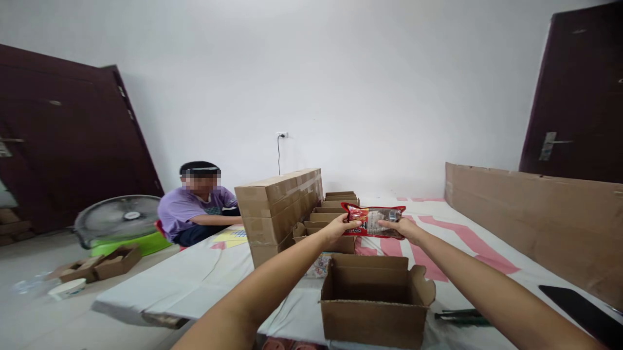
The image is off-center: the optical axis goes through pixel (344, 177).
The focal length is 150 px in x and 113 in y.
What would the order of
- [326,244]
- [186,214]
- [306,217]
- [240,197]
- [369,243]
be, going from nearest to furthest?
[326,244]
[240,197]
[369,243]
[306,217]
[186,214]

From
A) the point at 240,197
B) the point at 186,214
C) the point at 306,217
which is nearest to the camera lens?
the point at 240,197

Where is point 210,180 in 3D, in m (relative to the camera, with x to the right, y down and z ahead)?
(-1.019, 0.033, 1.158)

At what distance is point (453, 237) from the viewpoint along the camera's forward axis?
2.465ft

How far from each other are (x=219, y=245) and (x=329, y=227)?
78.0 cm

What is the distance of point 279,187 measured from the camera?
556 mm

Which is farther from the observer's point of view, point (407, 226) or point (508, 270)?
point (508, 270)

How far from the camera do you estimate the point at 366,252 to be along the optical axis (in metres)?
0.65

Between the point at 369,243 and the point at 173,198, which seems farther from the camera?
the point at 173,198

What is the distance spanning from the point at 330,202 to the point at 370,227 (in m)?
0.49

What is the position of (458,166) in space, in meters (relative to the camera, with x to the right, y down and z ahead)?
(0.761, -0.091, 1.013)

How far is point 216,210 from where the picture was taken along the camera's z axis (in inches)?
49.11

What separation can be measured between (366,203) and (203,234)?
3.638 ft

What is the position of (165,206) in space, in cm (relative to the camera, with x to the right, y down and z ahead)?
(-115.8, 25.0, 98.5)

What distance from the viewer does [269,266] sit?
0.910ft

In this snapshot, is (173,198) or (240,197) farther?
(173,198)

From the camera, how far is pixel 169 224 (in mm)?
1111

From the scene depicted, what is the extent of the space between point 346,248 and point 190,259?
0.71m

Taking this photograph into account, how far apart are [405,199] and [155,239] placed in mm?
2629

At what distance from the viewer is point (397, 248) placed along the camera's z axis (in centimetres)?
67.8

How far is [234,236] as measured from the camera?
34.46 inches

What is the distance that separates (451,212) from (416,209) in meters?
0.22

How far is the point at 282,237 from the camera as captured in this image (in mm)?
575
